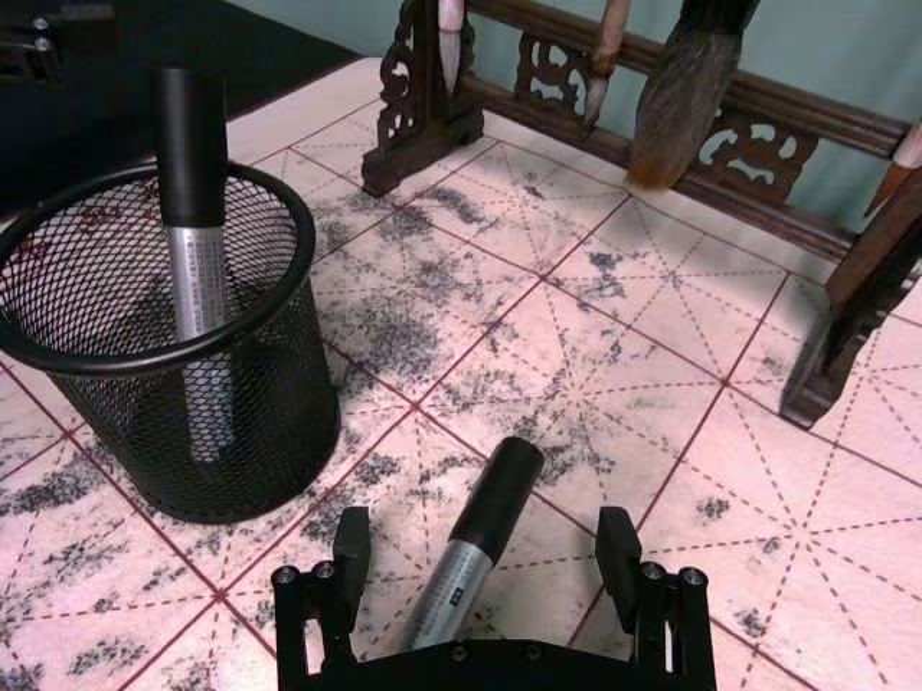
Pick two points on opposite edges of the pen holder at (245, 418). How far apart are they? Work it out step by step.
Real size ≈ 12.1 cm
Edges: (141, 167), (189, 520)
Size in pixels = √((189 − 141)² + (520 − 167)²) = 356 px
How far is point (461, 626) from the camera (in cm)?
17.9
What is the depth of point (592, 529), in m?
0.210
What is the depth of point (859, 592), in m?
0.197
